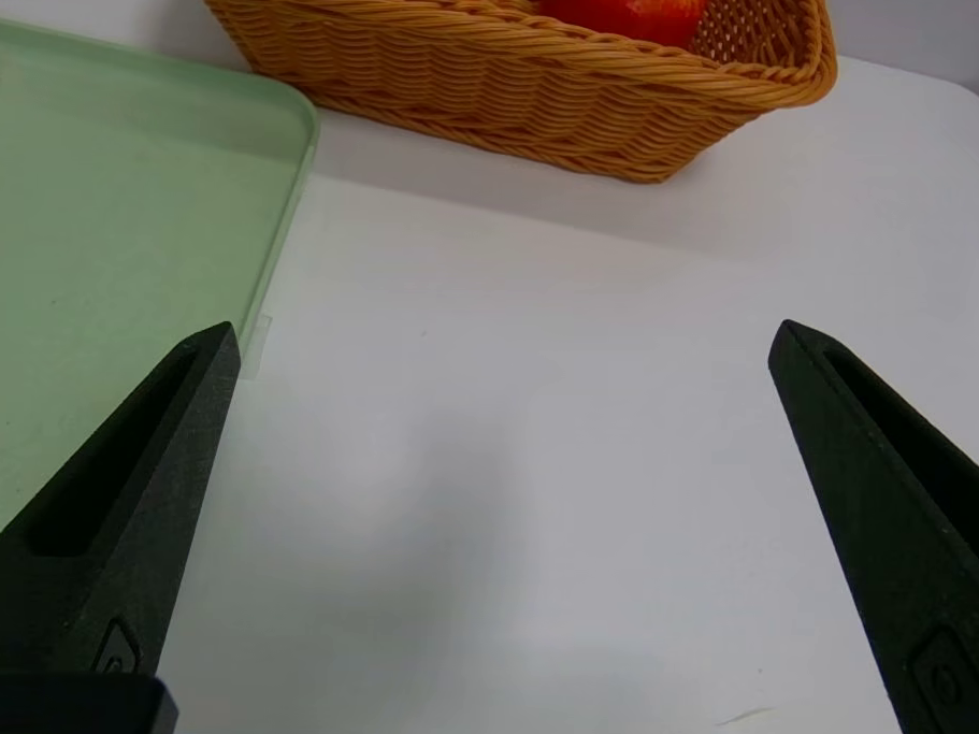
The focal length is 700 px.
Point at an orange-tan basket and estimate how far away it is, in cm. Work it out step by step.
Position in the image: (466, 70)
Edges: (287, 82), (833, 82)
Size in the image = 833 - 287 = 546 px
Real size: about 24.1 cm
Depth = focal length * real size / size in the image = 700 * 24.1 / 546 = 30.9 cm
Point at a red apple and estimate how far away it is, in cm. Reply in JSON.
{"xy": [648, 22], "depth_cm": 31.3}
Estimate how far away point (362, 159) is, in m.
0.339
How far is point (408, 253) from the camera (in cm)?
31.4
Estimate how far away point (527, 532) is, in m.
0.255
